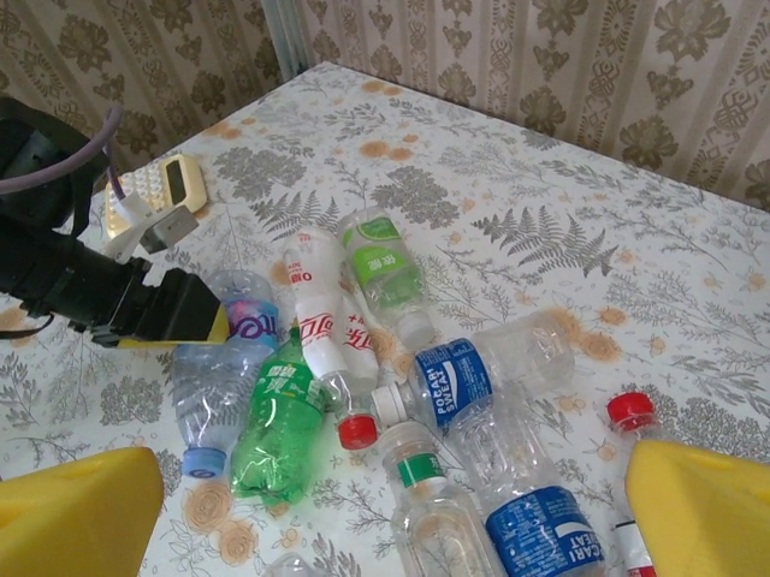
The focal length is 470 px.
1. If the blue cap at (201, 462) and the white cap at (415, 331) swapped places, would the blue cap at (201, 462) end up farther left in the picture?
no
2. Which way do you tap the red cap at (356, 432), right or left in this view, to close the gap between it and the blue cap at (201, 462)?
left
